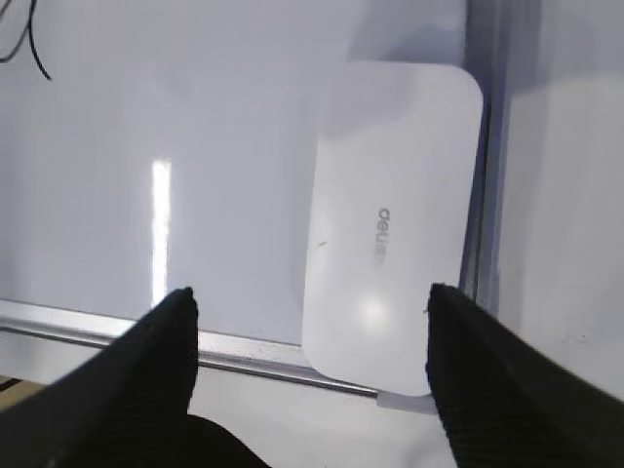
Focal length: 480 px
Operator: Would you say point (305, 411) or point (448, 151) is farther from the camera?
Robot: Point (305, 411)
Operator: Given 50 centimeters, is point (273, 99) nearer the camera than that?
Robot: Yes
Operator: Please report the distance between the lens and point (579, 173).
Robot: 20.3 centimeters
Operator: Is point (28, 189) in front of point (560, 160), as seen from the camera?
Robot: No
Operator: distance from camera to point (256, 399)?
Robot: 26.1 centimeters
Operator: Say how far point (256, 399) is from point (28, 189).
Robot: 17.7 centimeters
